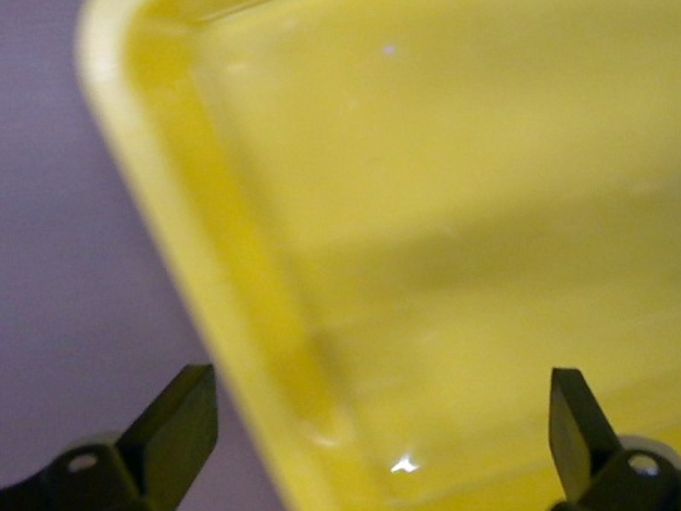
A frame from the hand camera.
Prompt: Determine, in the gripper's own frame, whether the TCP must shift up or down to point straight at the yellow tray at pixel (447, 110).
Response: up

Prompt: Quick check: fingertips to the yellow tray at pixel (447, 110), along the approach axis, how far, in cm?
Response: approx. 5.8 cm

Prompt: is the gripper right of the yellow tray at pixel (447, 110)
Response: no

